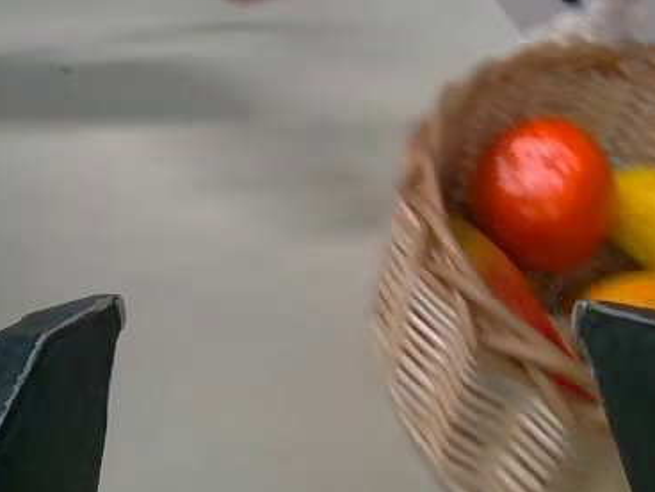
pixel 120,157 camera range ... 0.37 m.
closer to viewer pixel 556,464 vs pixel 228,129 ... Pixel 556,464.
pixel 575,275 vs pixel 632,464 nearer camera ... Pixel 632,464.
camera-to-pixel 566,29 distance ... 0.31 m.
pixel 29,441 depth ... 0.07 m.
